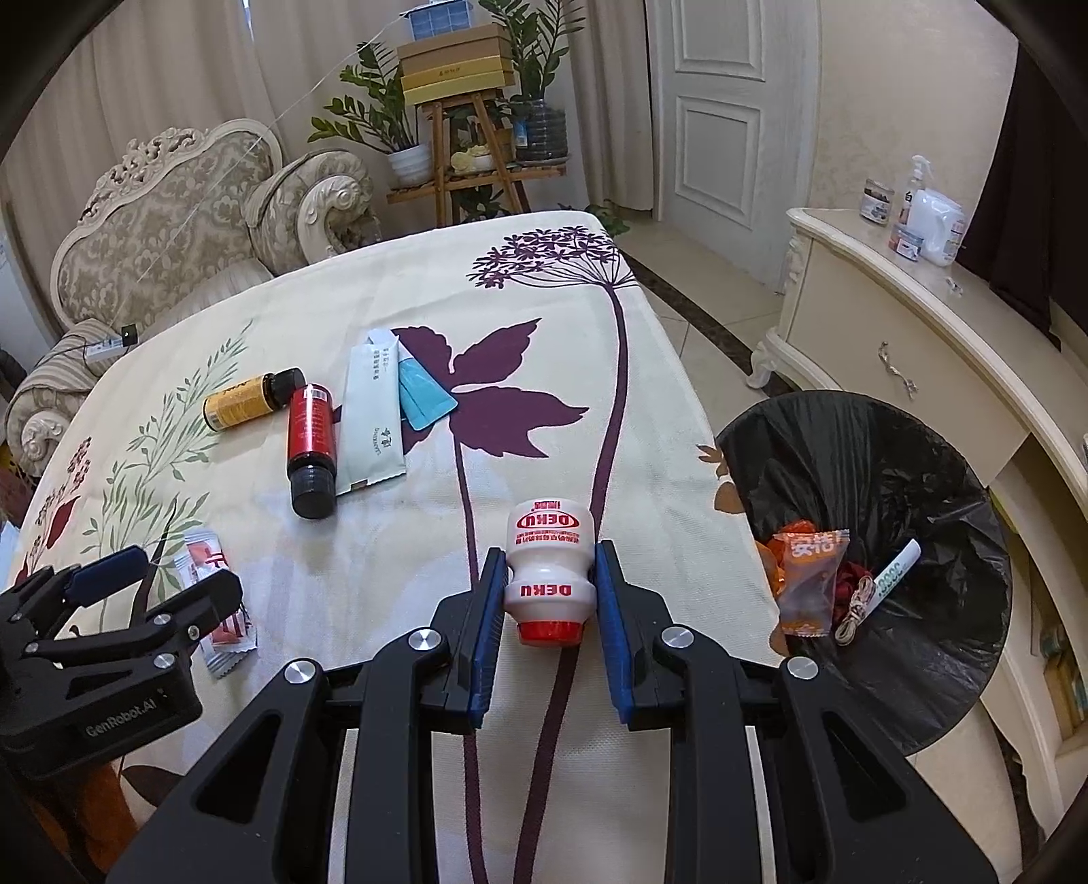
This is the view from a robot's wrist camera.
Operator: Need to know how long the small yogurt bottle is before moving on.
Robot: 0.040 metres
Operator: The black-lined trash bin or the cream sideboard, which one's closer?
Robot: The black-lined trash bin
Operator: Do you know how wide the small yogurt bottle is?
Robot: 0.019 metres
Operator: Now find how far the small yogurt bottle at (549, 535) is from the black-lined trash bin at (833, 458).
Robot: 0.277 metres
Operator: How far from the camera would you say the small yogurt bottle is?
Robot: 0.109 metres
